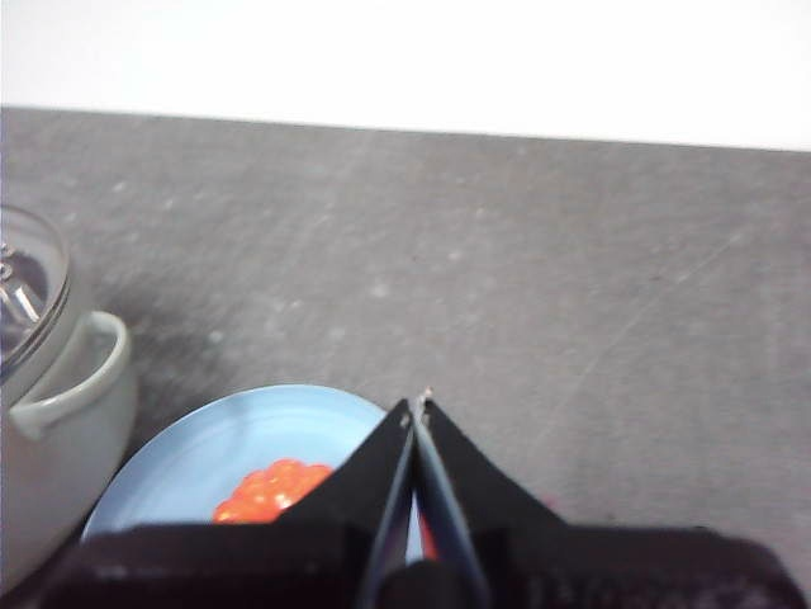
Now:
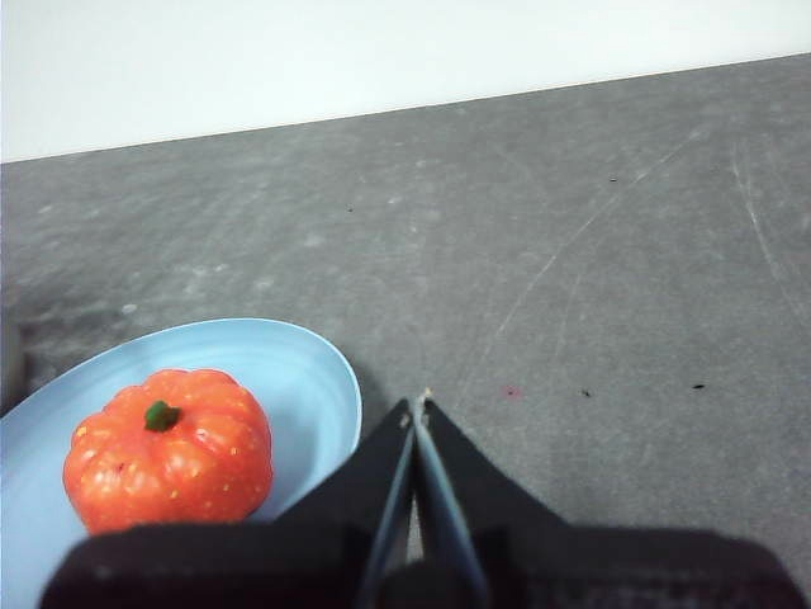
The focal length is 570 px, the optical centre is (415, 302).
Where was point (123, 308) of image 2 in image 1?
[210, 336]
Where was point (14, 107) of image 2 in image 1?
[83, 60]
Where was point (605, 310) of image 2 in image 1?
[635, 431]
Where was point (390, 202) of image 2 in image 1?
[451, 257]
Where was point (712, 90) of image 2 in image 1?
[760, 182]
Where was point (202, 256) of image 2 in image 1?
[278, 286]
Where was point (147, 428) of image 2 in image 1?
hidden
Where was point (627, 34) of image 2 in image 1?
[692, 104]
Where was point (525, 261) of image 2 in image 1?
[570, 360]
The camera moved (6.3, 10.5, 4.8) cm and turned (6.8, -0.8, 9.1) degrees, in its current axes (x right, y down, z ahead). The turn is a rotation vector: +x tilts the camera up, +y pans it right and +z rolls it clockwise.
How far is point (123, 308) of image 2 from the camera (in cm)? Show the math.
Match in image 1: (210, 336)
Lens distortion: small
Corrected for the turn = (210, 336) rotated by (-6.8, 0.8, -9.1) degrees = (229, 436)
Parallax in y = 436 - 308 = 128 px
Pixels from centre = 436 - 302 = 134 px
Depth = (focal length × move down - pixels from centre × move ahead) / parallax = (570 × 10.5 - 134 × 4.8) / 128 = (5985 - 643.2) / 128 = 5341.8 / 128 = 41.7 cm
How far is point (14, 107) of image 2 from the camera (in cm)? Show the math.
Match in image 1: (83, 60)
Lens distortion: small
Corrected for the turn = (83, 60) rotated by (-6.8, 0.8, -9.1) degrees = (78, 189)
Parallax in y = 189 - 107 = 82 px
Pixels from centre = 189 - 302 = -113 px
Depth = (focal length × move down - pixels from centre × move ahead) / parallax = (570 × 10.5 - (-113) × 4.8) / 82 = (5985 - (-542.4)) / 82 = 6527.4 / 82 = 79.6 cm
